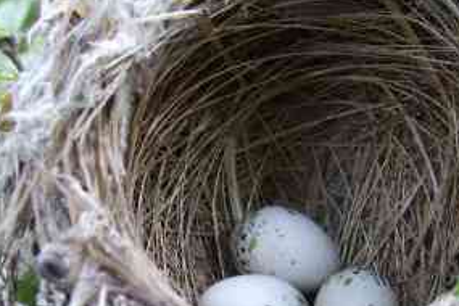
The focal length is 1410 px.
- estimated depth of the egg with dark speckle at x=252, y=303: 22 cm
